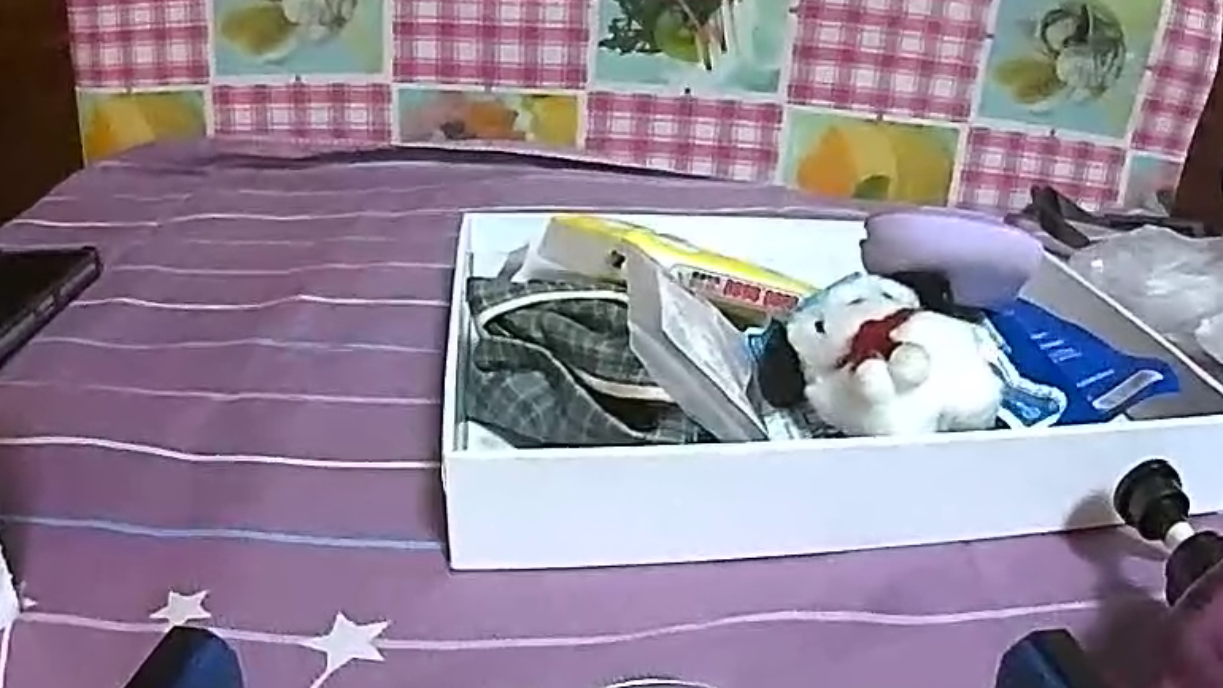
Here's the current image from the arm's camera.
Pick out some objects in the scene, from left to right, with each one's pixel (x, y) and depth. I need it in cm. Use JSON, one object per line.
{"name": "gray plaid cloth", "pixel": [532, 377], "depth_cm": 30.2}
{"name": "white plush toy", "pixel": [871, 361], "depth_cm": 27.4}
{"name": "blue packet", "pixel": [1061, 374], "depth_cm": 30.6}

